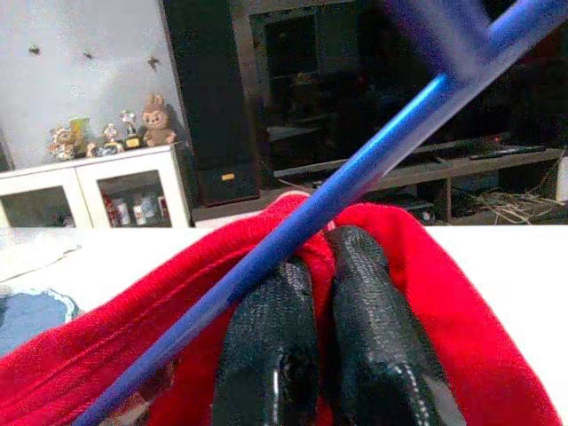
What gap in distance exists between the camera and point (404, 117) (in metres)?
0.06

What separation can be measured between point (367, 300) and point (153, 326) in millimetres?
49

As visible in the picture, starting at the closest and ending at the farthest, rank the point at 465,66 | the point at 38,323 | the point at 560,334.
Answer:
the point at 465,66
the point at 560,334
the point at 38,323

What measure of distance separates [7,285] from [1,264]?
4.91 inches

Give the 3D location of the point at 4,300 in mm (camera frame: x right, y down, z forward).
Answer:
(-497, 161, 637)

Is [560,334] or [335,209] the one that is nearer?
[335,209]

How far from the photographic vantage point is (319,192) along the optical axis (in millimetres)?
68

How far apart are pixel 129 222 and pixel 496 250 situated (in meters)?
1.28

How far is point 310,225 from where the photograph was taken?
69mm

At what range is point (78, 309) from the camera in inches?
22.47

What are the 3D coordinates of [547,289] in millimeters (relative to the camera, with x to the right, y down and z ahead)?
(303, 92, 411)

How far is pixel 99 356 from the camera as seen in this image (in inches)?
3.27

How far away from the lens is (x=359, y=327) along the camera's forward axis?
0.200 feet

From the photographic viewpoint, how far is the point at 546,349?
1.018ft

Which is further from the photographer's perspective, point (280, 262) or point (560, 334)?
point (560, 334)

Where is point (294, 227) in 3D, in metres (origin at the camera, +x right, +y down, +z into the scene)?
(0.002, 0.003, 0.069)

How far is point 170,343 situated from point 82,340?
24 millimetres

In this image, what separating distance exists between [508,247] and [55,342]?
0.59 metres

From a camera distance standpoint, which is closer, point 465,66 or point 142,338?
point 465,66

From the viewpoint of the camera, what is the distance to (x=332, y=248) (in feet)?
0.27

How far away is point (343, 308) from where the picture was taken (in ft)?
0.22

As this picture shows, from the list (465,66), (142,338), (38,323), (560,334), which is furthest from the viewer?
(38,323)
